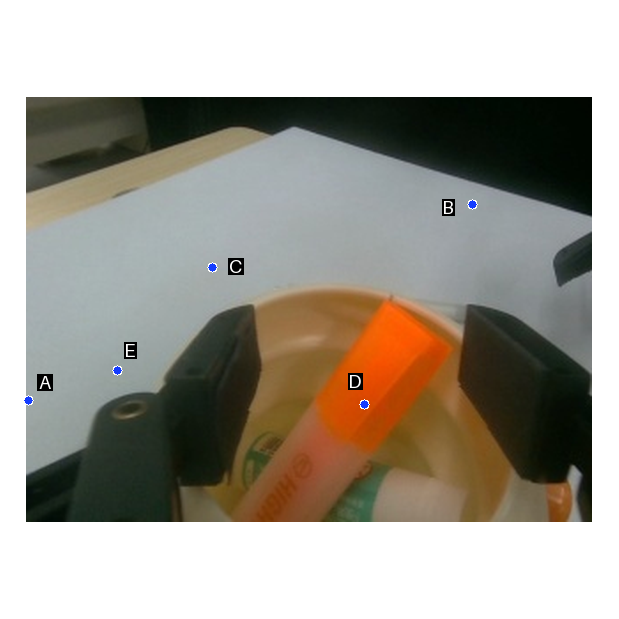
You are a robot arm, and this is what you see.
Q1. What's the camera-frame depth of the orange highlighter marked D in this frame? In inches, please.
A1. 4.3

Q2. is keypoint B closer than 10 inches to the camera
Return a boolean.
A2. False

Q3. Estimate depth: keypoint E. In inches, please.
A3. 8.4

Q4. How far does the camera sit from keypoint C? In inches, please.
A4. 11.2

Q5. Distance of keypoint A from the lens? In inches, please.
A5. 7.7

